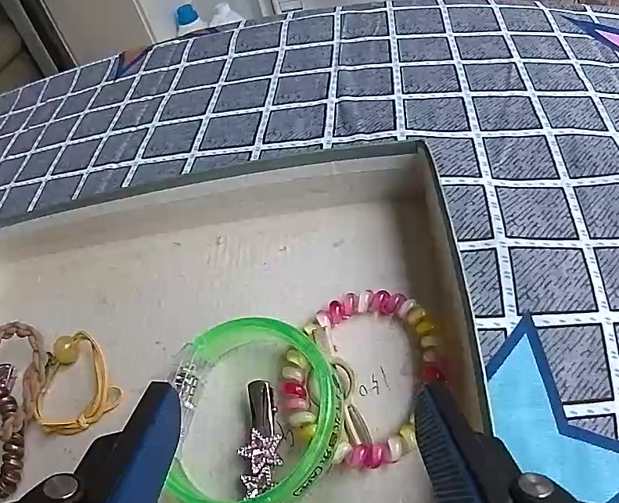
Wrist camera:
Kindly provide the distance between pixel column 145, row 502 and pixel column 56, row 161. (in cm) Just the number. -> 32.5
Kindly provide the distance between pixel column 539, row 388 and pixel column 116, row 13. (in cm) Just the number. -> 119.4
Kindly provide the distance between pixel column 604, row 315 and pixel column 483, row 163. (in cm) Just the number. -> 10.3
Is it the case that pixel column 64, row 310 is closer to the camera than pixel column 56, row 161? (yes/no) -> Yes
